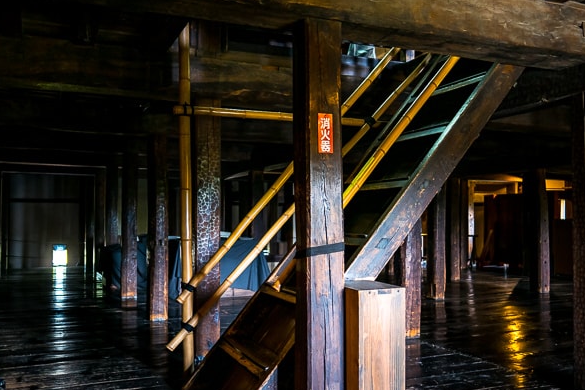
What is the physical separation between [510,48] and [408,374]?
2.75 metres

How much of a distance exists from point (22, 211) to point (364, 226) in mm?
14709

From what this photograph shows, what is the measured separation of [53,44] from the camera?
15.2ft

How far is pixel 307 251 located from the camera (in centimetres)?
308

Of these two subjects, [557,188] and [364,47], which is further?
[557,188]

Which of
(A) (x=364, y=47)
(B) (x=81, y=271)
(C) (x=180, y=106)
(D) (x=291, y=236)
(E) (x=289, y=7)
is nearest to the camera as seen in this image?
(E) (x=289, y=7)

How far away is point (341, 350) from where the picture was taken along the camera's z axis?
311 centimetres

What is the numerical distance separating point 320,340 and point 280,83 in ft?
9.41

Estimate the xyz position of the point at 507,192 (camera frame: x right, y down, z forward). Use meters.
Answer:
(6.56, -0.07, 16.69)

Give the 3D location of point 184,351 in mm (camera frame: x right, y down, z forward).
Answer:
(-871, 1262, 4354)

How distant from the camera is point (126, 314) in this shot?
7719 millimetres

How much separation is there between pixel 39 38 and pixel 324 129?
9.45 feet

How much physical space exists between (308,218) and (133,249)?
613 cm

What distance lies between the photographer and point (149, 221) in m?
7.69

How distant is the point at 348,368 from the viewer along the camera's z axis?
10.2ft

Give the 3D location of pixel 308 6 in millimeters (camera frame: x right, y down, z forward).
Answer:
(84, -984, 2919)

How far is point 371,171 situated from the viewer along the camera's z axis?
13.3 feet

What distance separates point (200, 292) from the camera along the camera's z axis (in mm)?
4967

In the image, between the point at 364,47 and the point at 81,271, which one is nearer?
the point at 364,47

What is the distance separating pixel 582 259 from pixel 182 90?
3312 millimetres

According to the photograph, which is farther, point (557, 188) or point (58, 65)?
point (557, 188)

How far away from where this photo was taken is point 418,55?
6.10 m

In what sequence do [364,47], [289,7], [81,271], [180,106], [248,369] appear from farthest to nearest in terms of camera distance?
[81,271], [364,47], [180,106], [248,369], [289,7]
